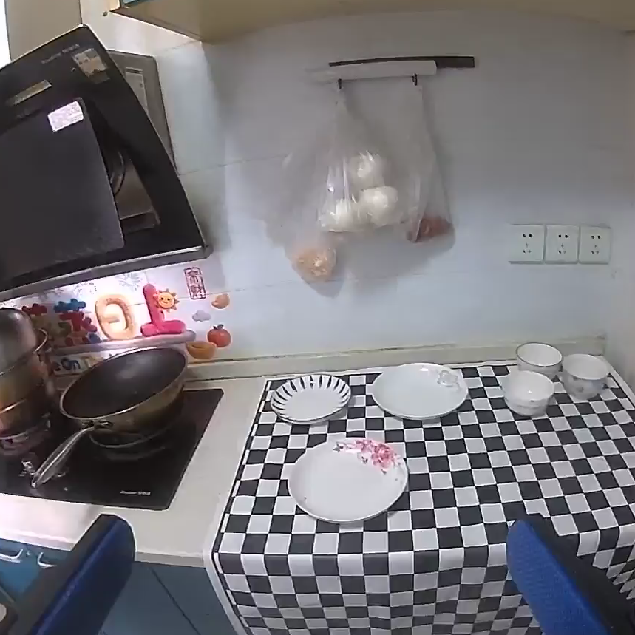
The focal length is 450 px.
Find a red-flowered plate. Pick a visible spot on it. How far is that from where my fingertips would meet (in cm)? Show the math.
Where the fingertips would meet: at (319, 502), depth ~ 13.1 cm
Red-flowered plate: at (346, 480), depth ~ 88.2 cm
Forward = object depth - fingertip depth = 88.2 - 13.1 = 75.1 cm
Right of the fingertips ~ 5.1 cm
Down from the fingertips ~ 15.4 cm
Total distance = sqrt(forward**2 + right**2 + down**2) = sqrt(75.1**2 + 5.1**2 + 15.4**2) = 76.8 cm
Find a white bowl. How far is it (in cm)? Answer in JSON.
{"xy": [527, 389], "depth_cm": 104.2}
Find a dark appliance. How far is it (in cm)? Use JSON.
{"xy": [42, 176], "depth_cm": 73.0}
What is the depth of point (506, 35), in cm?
71.6
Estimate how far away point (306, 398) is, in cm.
113.1
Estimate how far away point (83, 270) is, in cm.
101.0
